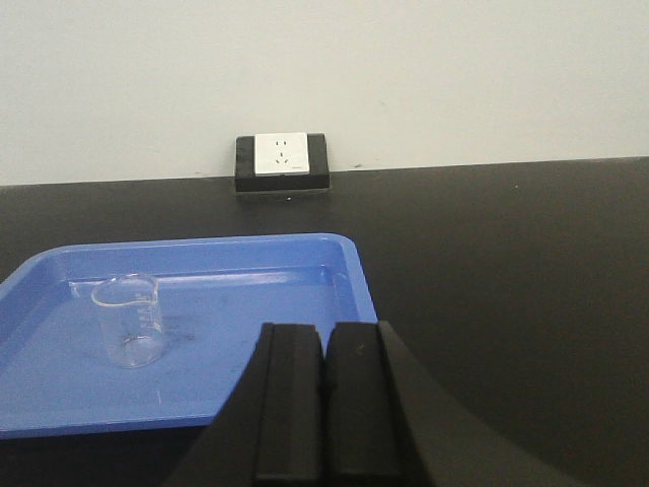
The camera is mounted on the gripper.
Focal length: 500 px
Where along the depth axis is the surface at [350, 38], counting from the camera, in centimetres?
~80.0 cm

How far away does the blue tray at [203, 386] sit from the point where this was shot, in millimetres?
~385 mm

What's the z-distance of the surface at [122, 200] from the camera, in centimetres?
~76.9 cm

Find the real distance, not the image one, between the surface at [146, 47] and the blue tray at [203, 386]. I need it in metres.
~0.593 m

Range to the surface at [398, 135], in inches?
~34.3 in

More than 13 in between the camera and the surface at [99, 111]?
Yes

